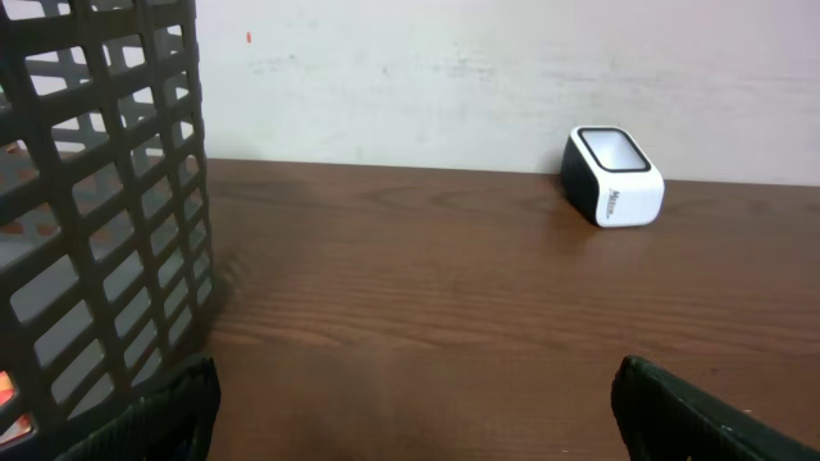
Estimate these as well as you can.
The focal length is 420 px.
Q: Estimate the camera's range to the grey basket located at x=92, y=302. Use centimetres.
A: ~17.5 centimetres
Q: If you want to line up with the grey basket, is it a left or a right move?
A: Left
